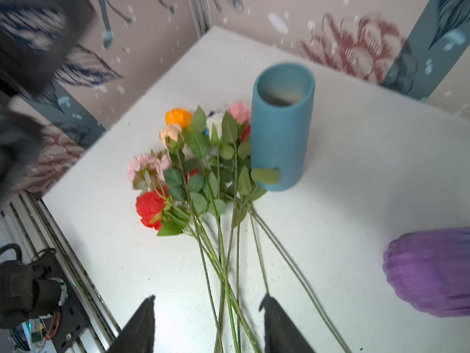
Q: If the two objects were actually the same size, which would look smaller in the image, the pink flower at pixel <239, 109> or the teal vase at pixel <285, 84>?
(A) the teal vase
(B) the pink flower
A: (B) the pink flower
Q: If a perception system reported the teal vase at pixel <285, 84>'s side relative to the gripper in the camera view without error, which side would it report, left or right?
(A) right
(B) left
A: (A) right
